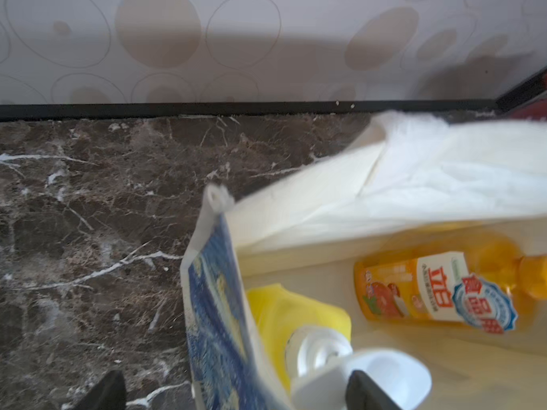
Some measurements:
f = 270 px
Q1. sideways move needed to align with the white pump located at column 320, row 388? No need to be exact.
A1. Around 3 cm to the right.

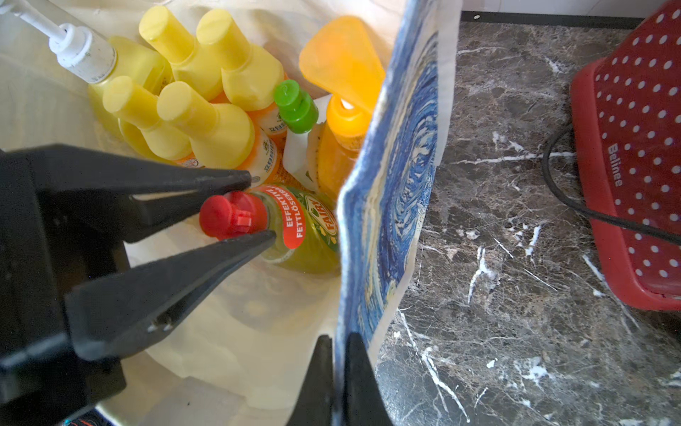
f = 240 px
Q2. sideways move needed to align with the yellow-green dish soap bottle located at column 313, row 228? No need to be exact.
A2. Around 2 cm to the left.

